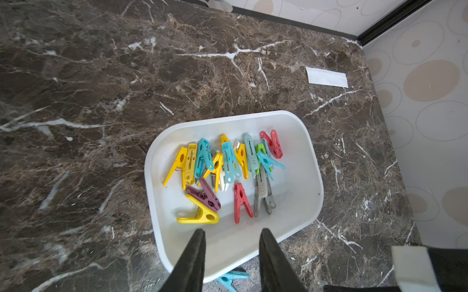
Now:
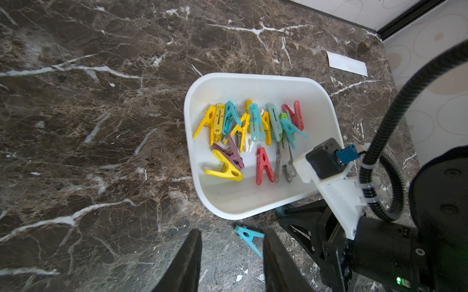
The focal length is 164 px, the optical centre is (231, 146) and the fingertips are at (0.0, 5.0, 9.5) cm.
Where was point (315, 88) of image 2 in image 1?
[289, 118]
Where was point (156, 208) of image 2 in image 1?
[127, 267]
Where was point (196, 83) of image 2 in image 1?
[161, 135]
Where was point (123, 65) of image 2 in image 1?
[81, 114]
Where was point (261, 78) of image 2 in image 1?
[231, 121]
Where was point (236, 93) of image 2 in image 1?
[209, 131]
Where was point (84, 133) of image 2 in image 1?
[39, 199]
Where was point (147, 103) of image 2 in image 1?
[111, 153]
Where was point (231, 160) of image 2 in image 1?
[205, 203]
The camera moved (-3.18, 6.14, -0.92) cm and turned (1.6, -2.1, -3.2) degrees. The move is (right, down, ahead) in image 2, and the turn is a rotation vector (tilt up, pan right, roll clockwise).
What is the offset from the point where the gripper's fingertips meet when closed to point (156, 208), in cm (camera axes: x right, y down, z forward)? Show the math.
In image 1: (127, 267)
Lens distortion: small
Corrected for the turn = (127, 267) rotated by (-1.6, 2.1, 3.2) degrees = (127, 265)
Parallax in y = 265 - 208 = 57 px
Pixels from centre = 265 - 146 = 119 px
Depth = (focal length × move down - pixels from centre × move ahead) / parallax = (164 × 6.14 - 119 × (-0.92)) / 57 = (1006.96 - (-109.48)) / 57 = 1116.44 / 57 = 19.6 cm
Right of the camera ≈ -8.9 cm
Down from the camera ≈ 7.0 cm
Offset = (right, down, depth) - fingertips = (-8.9, 7.0, 19.6) - (0.0, 5.0, 9.5) = (-8.9, 2.0, 10.1) cm
Between the fingers? no
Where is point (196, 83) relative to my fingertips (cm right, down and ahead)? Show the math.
In image 1: (161, 135)
Lens distortion: small
Corrected for the turn = (161, 135) rotated by (-1.6, 2.1, 3.2) degrees = (169, 136)
Parallax in y = 136 - 83 = 53 px
Pixels from centre = 136 - 146 = -10 px
Depth = (focal length × move down - pixels from centre × move ahead) / parallax = (164 × 6.14 - (-10) × (-0.92)) / 53 = (1006.96 - 9.2) / 53 = 997.76 / 53 = 18.8 cm
Right of the camera ≈ -4.0 cm
Down from the camera ≈ -6.8 cm
Offset = (right, down, depth) - fingertips = (-4.0, -6.8, 18.8) - (0.0, 5.0, 9.5) = (-4.0, -11.8, 9.3) cm
Between the fingers? no
